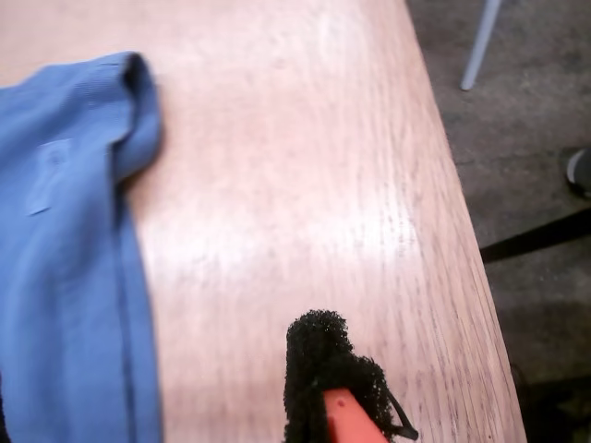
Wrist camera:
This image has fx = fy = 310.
Operator: What distance separates the spot at pixel 516,181 from the camera, in inches? Roughly is fine.
Robot: 27 inches
Operator: Is the spot at pixel 488,125 located more distant from the camera compared to the spot at pixel 581,332?
Robot: Yes
Operator: Tell me the distance between the spot at pixel 516,181 and the spot at pixel 581,332. Report lengths in inches. Roughly is fine.
Robot: 13 inches
Operator: How far back from the lens is the spot at pixel 325,172, in inches? Roughly is fine.
Robot: 6 inches
Operator: Tell me how far into the scene the spot at pixel 270,171 sits, measured from the camera. Report lengths in inches. Roughly is fine.
Robot: 6 inches
Operator: How far from the camera would you say the spot at pixel 260,37 is, in inches? Roughly is fine.
Robot: 6 inches
Operator: the spot at pixel 389,23 further than 3 inches from cam
Robot: Yes
